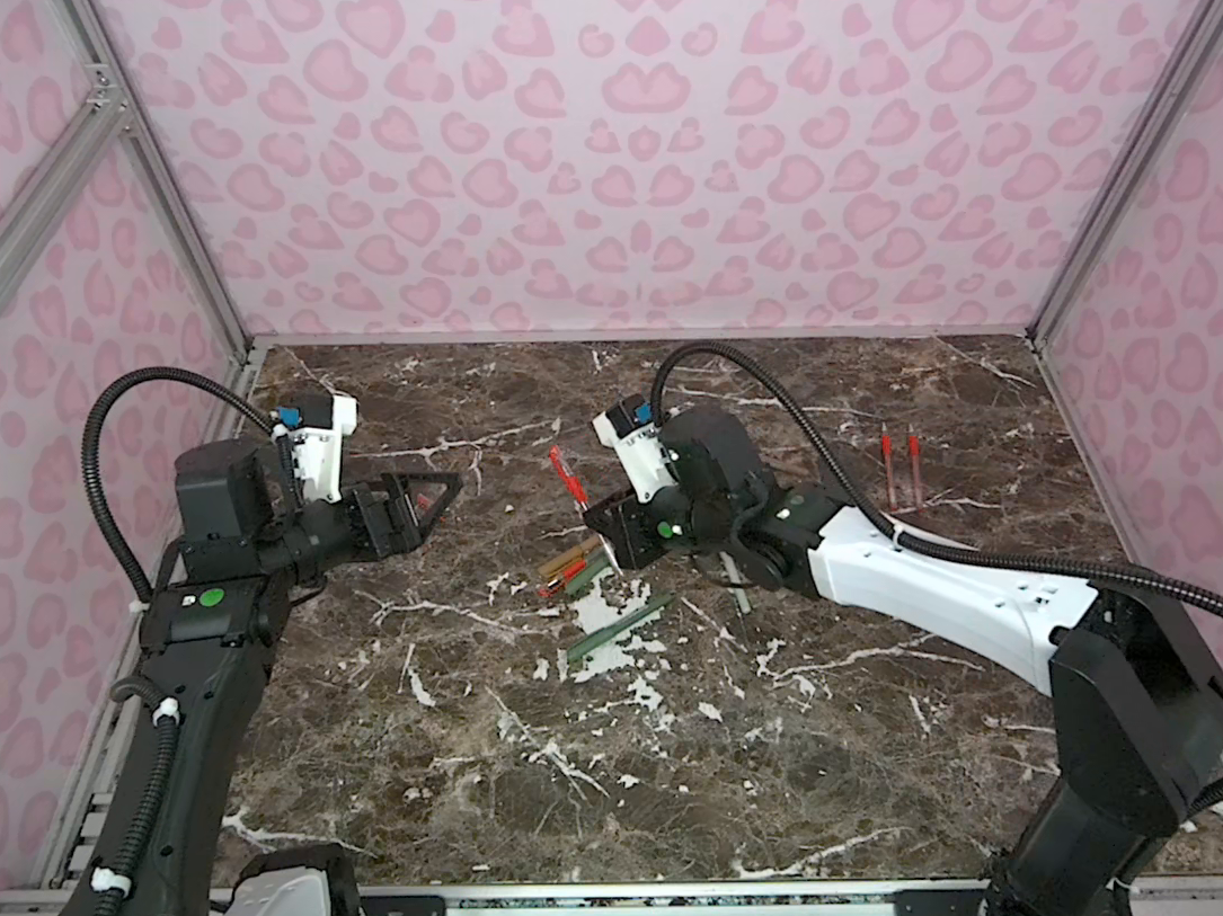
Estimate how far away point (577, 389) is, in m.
1.17
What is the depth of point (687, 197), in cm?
109.8
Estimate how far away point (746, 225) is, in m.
1.13
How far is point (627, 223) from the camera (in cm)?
112.2
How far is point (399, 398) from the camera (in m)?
1.17
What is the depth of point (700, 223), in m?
1.12
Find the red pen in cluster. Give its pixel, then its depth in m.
(552, 586), 0.972 m
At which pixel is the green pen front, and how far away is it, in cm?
(662, 602), 96.0 cm
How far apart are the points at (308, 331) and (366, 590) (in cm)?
46.9
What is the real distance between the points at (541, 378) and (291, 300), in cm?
38.3
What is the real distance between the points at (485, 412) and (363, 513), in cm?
48.5
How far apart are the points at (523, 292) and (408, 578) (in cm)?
44.6
